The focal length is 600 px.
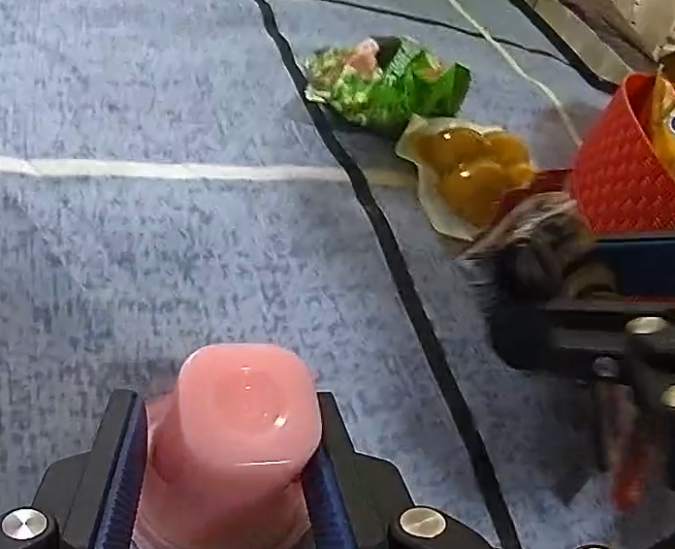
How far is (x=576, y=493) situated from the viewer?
6.38 inches

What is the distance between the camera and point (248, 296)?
163 millimetres

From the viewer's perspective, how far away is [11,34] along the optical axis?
0.202 m

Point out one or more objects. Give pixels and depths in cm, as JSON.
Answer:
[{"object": "pink jelly cup", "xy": [236, 463], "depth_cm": 9.3}]

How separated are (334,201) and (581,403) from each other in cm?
10.9

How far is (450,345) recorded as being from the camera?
0.180 metres

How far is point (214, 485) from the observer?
3.76 inches

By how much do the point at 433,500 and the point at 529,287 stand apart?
0.058m

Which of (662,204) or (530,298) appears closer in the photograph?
(530,298)

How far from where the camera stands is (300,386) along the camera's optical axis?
0.341ft

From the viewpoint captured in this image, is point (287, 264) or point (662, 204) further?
point (662, 204)

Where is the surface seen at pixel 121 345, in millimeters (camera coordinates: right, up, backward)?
(-52, -18, -138)

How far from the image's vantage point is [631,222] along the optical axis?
22.0cm

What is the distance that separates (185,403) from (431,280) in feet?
0.380

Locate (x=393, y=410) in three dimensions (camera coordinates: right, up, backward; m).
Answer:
(0.016, -0.036, -0.157)

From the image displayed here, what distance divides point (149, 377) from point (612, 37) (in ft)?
2.601

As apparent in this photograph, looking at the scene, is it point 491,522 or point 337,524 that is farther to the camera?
point 491,522

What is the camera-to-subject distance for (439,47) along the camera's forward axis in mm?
331
